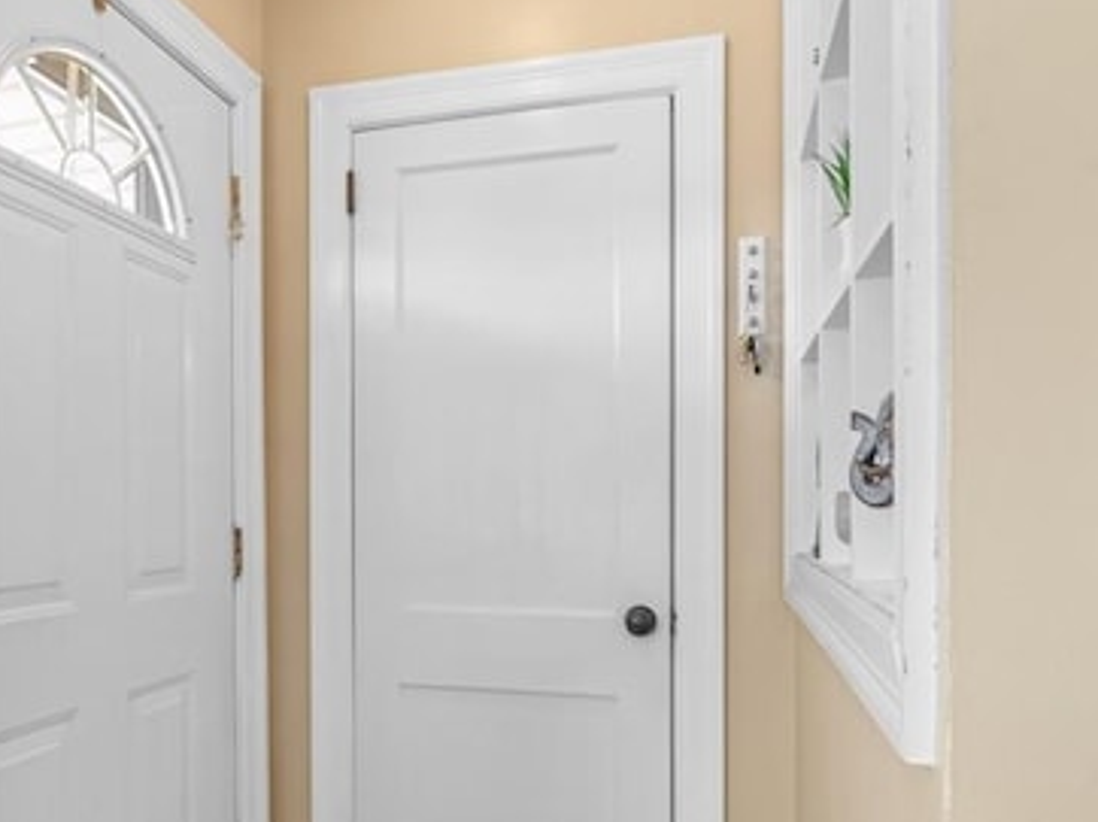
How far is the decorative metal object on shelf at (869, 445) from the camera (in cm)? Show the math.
Edges: (885, 394), (885, 508)
True span ≈ 13.4 cm
Span in pixels = 508 - 394 = 114 px
Focal length ≈ 900 px
Depth = focal length × true span / span in pixels = 900 × 13.4 / 114 = 105.8 cm
